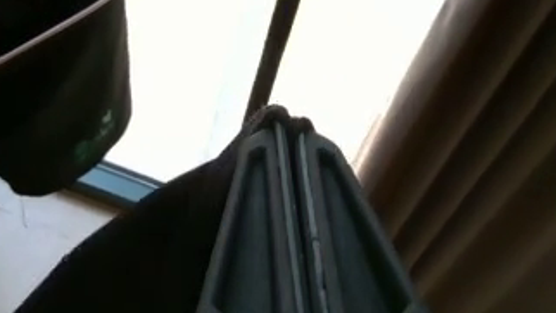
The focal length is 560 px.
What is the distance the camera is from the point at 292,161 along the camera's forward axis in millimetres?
103

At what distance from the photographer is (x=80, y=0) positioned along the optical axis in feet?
2.19

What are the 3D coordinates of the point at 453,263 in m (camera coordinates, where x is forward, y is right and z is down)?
(1.075, 0.329, 0.202)

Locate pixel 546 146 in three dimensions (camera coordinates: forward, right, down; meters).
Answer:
(0.849, 0.395, -0.015)

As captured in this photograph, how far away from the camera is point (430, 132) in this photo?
891 millimetres

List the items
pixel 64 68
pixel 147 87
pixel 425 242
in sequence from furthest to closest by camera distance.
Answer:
pixel 147 87
pixel 425 242
pixel 64 68

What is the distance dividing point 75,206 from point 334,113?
30.91 inches

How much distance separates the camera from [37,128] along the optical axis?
739 millimetres

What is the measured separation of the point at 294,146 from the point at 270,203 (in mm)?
15

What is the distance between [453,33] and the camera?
0.78 metres

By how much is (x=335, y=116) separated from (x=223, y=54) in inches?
11.85

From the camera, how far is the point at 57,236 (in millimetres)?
1491

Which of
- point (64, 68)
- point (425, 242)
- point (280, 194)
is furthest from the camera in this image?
point (425, 242)

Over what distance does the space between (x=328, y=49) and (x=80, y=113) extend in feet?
2.01

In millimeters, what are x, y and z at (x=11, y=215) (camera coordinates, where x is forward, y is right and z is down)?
(1497, -736, 161)

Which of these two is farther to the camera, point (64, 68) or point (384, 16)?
point (384, 16)

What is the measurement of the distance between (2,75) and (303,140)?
0.65m

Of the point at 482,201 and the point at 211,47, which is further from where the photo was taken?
the point at 211,47

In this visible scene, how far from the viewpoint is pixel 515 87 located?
81.4cm

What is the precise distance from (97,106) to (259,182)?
0.76 m

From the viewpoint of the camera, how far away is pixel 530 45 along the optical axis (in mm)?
789

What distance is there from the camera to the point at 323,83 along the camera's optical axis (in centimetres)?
129.0

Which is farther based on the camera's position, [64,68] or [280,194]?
[64,68]
